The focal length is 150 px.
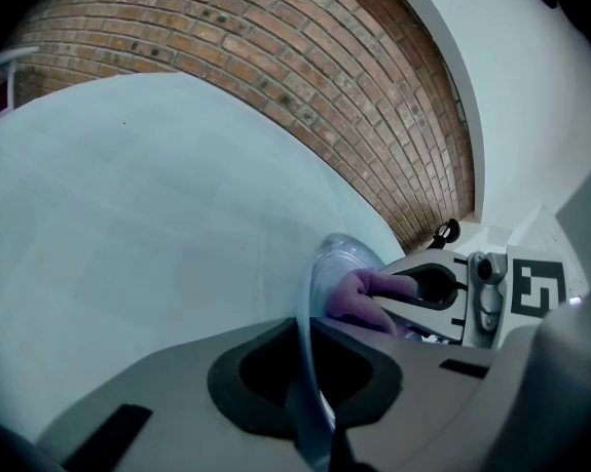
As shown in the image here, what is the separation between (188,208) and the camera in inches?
4.38

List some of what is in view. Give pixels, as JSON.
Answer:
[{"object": "worktop", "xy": [124, 205]}]

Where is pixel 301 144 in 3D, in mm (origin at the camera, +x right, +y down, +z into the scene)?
(21, -334, 517)

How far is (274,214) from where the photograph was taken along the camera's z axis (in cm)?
18.1

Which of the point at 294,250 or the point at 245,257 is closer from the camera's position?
the point at 245,257

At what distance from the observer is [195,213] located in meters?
0.114

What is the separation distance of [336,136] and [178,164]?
1.919ft

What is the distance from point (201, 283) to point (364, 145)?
2.340ft

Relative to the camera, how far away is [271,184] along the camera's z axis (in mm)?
217

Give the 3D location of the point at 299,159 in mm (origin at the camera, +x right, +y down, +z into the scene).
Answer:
(10, -199, 380)

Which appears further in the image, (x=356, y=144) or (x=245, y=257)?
(x=356, y=144)

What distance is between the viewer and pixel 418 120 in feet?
1.517

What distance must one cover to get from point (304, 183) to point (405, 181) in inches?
27.98

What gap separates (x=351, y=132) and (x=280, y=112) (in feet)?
0.911

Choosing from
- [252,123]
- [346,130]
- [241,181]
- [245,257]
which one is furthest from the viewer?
[346,130]

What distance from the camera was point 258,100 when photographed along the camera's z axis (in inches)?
16.49

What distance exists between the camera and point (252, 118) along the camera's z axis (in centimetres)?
35.0

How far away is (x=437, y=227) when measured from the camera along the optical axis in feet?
3.323
